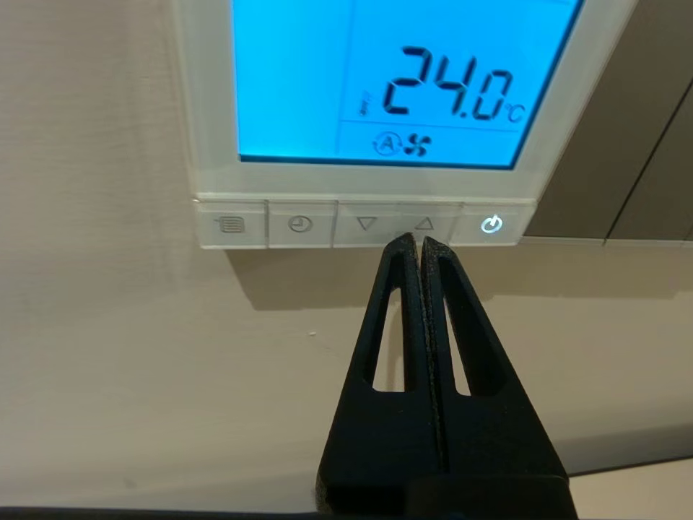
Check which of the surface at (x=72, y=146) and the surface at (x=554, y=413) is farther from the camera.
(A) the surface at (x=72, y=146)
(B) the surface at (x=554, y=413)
(B) the surface at (x=554, y=413)
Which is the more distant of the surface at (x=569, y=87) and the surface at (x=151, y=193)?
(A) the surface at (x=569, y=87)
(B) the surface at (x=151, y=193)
(B) the surface at (x=151, y=193)
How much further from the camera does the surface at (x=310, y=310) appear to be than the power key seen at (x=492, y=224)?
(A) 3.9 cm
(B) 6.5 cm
(A) 3.9 cm
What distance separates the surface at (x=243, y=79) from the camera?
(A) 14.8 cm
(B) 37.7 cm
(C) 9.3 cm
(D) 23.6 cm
(C) 9.3 cm
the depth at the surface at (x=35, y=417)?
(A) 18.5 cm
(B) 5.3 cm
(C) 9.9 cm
(A) 18.5 cm
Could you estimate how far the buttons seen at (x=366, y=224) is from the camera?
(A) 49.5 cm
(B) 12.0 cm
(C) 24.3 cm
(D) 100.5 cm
(B) 12.0 cm
